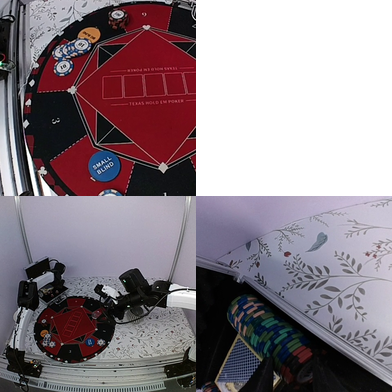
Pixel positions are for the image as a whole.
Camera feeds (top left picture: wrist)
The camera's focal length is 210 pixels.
[INFO] the blue small-blind disc at pixel (104,166) width across: 47 mm
[INFO] the blue small-blind disc at pixel (104,166) distance from viewpoint: 302 mm
